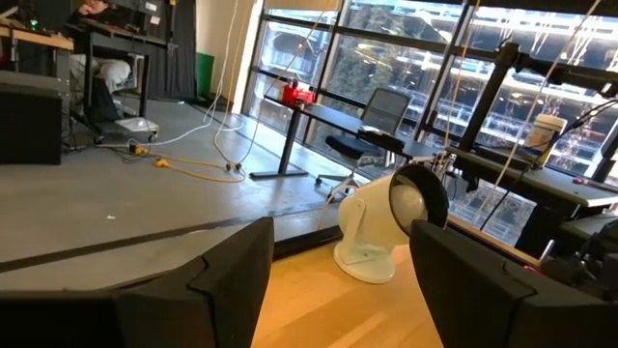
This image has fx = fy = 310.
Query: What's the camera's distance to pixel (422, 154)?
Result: 85.1 in
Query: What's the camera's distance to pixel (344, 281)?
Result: 18.3 in
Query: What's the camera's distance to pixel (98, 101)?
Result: 116.6 in
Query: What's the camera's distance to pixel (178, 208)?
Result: 88.4 in
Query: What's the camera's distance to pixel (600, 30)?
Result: 107.3 in
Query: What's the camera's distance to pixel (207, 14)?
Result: 196.7 in
